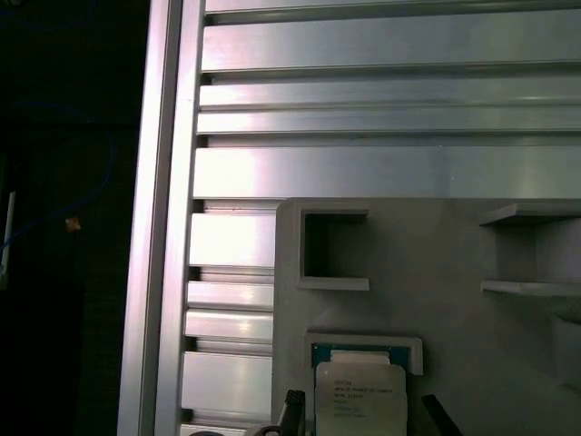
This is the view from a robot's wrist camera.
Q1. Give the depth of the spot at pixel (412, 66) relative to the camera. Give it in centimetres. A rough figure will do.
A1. approx. 20 cm

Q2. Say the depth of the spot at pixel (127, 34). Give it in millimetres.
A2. approx. 1128 mm

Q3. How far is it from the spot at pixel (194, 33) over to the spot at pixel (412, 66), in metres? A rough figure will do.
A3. approx. 0.13 m

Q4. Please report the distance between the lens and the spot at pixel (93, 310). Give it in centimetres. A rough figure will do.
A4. approx. 104 cm

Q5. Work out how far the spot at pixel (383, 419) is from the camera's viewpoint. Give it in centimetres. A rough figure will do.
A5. approx. 16 cm

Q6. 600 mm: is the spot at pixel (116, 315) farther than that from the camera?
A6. yes

